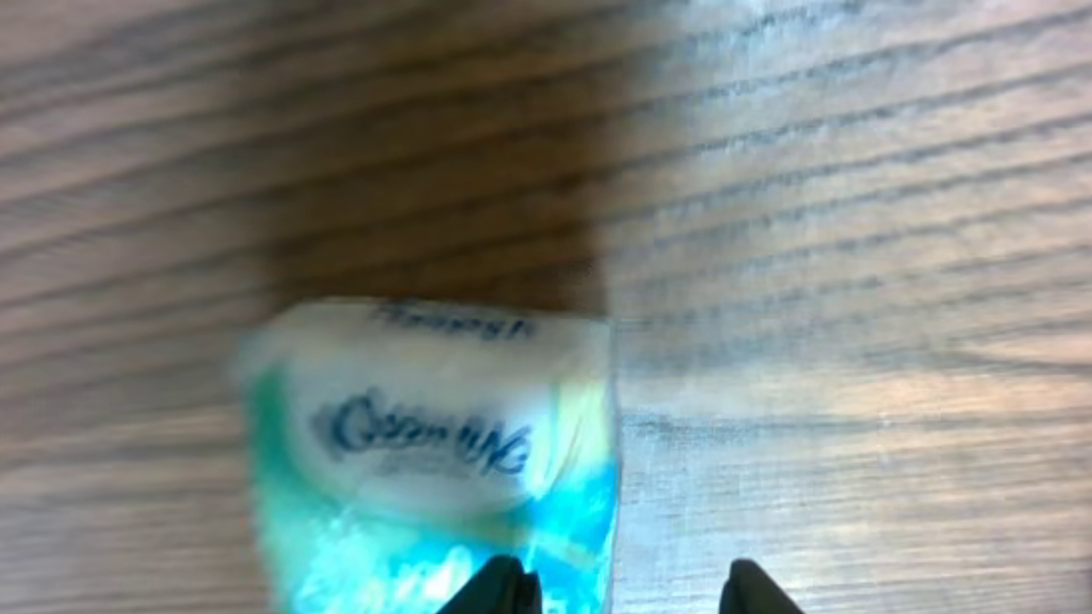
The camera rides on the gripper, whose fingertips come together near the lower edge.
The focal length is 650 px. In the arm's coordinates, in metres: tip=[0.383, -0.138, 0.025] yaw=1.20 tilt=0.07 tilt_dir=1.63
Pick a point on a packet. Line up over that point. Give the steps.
Packet: pixel (429, 407)
Going straight down, the gripper lands at: (614, 546)
Offset right in the picture: about -0.026 m
Offset up in the picture: about 0.028 m
Picture right, in the arm's axes = (cos(yaw), sin(yaw)) = (cos(1.20), sin(1.20)) = (0.362, 0.932)
Picture up, in the arm's axes = (-sin(yaw), cos(yaw)) = (-0.932, 0.362)
Move = offset right * picture right + offset up * picture up = -0.026 * (0.362, 0.932) + 0.028 * (-0.932, 0.362) = (-0.036, -0.014) m
Target = tip + move = (0.383, -0.138) + (-0.036, -0.014) = (0.347, -0.152) m
Distance to move = sqrt((-0.036)^2 + (-0.014)^2) = 0.039 m
Lined up before moving (within 0.02 m)? 0.039 >= 0.02, so no
